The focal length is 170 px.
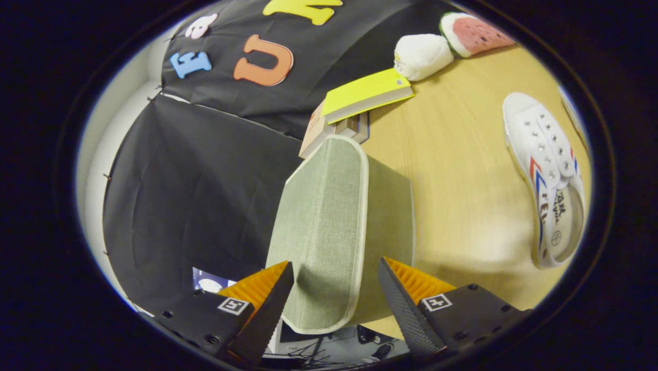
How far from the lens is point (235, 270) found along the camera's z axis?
2.518ft

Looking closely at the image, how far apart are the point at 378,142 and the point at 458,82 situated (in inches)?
10.68

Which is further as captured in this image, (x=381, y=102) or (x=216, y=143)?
(x=216, y=143)

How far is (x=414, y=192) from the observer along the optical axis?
0.261 meters

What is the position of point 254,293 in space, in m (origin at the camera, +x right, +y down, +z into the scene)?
(-0.047, 0.076, 0.080)

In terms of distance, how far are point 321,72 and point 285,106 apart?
32.9 centimetres

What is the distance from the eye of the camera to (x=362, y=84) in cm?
44.7

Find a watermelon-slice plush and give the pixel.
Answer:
(473, 34)

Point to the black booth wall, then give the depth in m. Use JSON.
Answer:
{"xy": [202, 196], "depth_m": 0.761}

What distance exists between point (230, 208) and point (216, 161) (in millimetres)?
309

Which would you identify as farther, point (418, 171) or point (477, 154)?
point (418, 171)

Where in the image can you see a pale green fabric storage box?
[331, 218]

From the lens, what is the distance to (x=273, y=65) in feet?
1.900

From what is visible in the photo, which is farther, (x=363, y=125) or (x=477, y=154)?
(x=363, y=125)

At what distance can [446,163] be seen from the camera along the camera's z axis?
0.220 metres

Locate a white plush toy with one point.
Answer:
[421,55]

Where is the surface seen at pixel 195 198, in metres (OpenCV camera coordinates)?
(-0.737, 0.074, 0.739)

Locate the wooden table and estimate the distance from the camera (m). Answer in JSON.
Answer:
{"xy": [461, 196], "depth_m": 0.181}

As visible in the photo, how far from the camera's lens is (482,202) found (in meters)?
0.149

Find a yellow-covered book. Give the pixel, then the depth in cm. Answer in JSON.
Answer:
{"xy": [366, 93], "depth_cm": 39.7}

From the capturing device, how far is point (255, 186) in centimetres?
90.7

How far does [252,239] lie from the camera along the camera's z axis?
85.2cm

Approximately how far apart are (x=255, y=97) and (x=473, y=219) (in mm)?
1063
